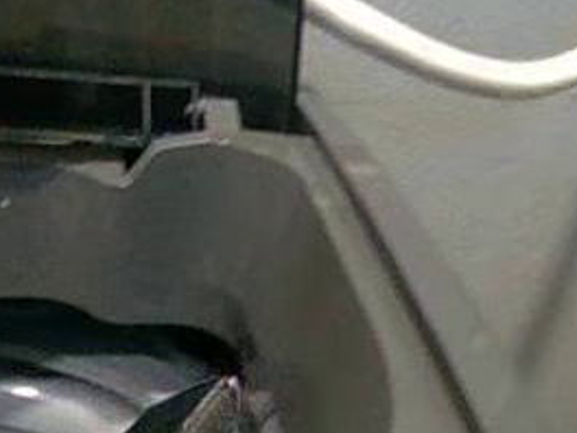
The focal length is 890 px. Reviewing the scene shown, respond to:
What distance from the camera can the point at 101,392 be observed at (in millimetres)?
418

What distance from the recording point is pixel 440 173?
2.030 ft

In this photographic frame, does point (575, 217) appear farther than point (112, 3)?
Yes

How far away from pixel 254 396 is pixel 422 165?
11.51 inches

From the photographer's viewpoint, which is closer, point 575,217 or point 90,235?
point 90,235

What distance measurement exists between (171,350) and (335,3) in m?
0.174

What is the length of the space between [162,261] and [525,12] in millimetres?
317

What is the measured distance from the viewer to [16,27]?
376 mm

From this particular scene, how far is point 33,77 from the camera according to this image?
382 millimetres

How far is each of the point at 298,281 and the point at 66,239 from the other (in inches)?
4.77

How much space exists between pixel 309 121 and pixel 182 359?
0.125 m

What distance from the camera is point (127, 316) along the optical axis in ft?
1.349

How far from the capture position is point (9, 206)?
38.5cm

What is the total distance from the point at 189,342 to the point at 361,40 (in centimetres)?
15.8

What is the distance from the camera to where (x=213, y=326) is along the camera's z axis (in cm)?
39.9

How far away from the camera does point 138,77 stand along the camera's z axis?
392mm

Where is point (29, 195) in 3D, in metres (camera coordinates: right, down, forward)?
(-0.107, -0.008, 0.383)

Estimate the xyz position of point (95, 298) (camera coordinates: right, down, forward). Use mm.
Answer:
(-86, 37, 408)

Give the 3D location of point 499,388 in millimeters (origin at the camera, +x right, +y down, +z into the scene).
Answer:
(52, 43, 216)

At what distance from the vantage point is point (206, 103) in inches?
15.50
